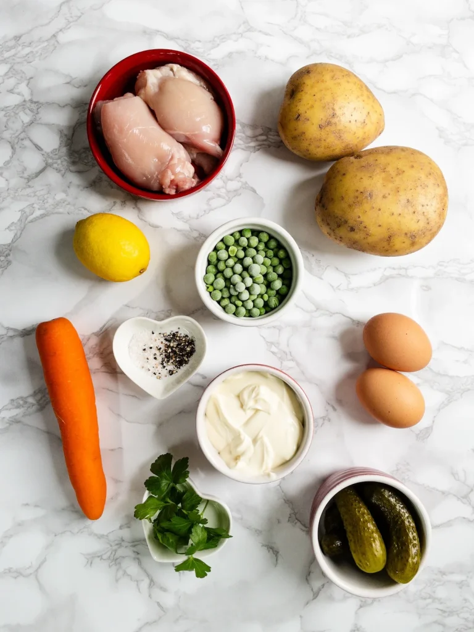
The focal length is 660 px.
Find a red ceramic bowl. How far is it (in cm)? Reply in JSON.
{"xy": [126, 84], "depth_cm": 55.3}
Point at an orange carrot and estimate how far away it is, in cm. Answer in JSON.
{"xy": [74, 411], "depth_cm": 54.9}
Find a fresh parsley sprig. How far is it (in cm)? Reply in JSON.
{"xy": [178, 514], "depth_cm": 52.8}
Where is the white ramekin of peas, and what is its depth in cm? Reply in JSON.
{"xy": [248, 271], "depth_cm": 53.6}
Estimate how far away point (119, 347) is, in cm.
54.9
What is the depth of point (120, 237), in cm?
52.0
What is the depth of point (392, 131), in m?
0.577
